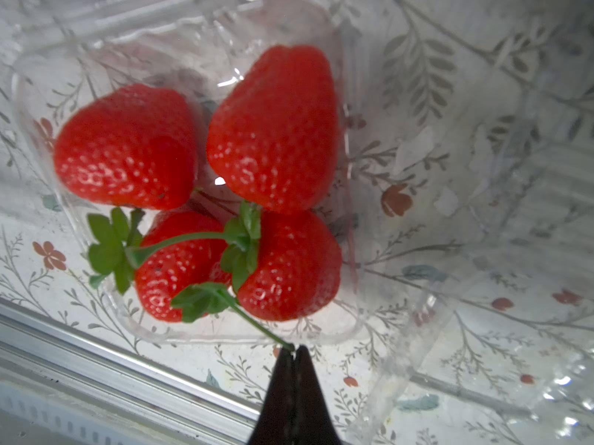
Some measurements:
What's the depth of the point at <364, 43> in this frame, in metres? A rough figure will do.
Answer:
approximately 0.08 metres
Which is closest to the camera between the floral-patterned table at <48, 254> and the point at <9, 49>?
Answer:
the point at <9, 49>
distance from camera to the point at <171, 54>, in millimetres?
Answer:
approximately 89 millimetres
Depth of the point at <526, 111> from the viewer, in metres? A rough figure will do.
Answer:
approximately 0.08 metres
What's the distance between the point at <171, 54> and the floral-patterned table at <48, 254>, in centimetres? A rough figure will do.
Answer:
approximately 13 centimetres
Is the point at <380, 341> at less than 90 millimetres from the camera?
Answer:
nope
